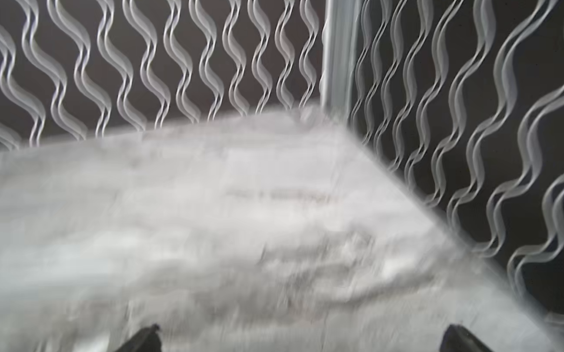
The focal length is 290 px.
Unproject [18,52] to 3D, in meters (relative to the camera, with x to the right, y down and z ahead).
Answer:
(-0.330, -0.146, 0.393)

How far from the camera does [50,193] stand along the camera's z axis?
32.1cm

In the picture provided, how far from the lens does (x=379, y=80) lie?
1.427ft

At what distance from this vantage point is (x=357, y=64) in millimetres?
491

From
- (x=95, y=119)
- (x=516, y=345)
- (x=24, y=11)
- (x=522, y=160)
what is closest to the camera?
(x=516, y=345)

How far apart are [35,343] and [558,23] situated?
0.417m

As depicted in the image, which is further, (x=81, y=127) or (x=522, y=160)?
(x=81, y=127)

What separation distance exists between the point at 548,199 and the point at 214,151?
0.346 meters

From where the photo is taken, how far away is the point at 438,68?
1.050 ft

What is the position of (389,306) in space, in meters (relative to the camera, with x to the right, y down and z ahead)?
(0.080, 0.090, 0.208)

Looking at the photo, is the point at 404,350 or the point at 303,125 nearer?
the point at 404,350

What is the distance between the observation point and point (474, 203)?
0.298 meters

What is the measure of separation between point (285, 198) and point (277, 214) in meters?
0.023

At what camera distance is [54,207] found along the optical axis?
0.305 meters

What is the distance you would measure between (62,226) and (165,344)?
6.44 inches

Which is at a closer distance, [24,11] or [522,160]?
[522,160]

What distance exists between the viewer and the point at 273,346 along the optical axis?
19.1cm

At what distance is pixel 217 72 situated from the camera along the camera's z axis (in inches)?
18.66

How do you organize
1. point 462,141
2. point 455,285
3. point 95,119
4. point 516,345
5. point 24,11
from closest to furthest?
point 516,345 < point 455,285 < point 462,141 < point 24,11 < point 95,119

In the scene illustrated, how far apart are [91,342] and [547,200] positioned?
1.166 feet

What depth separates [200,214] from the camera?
0.291 meters

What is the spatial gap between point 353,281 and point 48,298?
22.6cm

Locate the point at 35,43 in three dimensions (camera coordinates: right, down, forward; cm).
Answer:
(-31.0, -15.8, 39.3)
